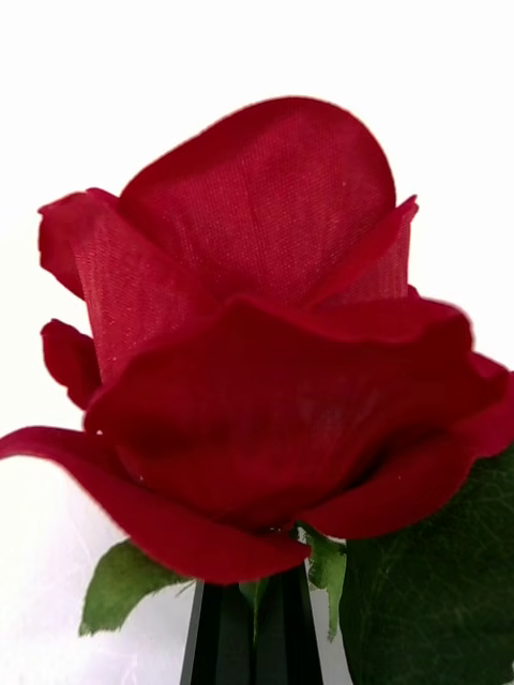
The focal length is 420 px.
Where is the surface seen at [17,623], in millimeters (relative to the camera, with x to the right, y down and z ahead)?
(-65, 77, 114)

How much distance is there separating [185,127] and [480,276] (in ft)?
0.34

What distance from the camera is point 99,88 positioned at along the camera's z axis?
14.2 cm

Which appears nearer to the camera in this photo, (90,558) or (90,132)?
(90,558)

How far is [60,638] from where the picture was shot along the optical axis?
0.370ft

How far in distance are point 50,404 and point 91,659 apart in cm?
7.0

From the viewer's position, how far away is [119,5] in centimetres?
14.7

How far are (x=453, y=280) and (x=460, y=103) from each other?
0.199ft

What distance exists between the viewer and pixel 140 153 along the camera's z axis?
5.39 inches

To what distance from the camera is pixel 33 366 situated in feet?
0.42

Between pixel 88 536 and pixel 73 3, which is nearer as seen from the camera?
pixel 88 536

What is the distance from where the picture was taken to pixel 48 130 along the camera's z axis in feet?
0.46

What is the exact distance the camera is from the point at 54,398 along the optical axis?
125mm

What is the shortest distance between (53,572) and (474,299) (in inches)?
5.66

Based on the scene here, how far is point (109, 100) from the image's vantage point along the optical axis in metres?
0.14

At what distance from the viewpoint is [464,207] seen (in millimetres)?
128

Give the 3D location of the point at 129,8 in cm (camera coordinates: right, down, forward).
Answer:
(-4.4, -11.9, 14.7)

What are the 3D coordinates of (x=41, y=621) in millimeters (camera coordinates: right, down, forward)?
(-58, 77, 114)

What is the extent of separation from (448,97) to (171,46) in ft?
0.31

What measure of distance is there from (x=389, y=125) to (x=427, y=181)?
2.3 cm
